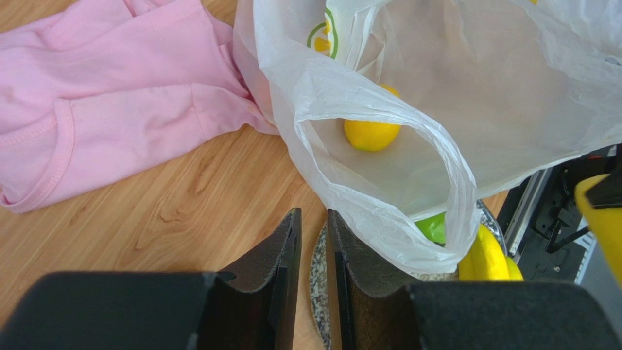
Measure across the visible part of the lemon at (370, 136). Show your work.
Actual size ≈ 5.6 cm
Endpoints: (345, 134), (394, 138)
Apparent size = √((394 − 345)² + (138 − 134)²) = 49 px
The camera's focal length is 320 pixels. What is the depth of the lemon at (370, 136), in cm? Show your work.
Distance = focal length × actual size ÷ apparent size = 320 × 5.6 ÷ 49 = 36.6 cm
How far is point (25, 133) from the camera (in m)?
0.30
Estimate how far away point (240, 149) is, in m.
0.37
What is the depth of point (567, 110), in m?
0.31
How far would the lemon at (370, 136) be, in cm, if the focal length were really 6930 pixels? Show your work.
Distance = focal length × actual size ÷ apparent size = 6930 × 5.6 ÷ 49 = 792.0 cm
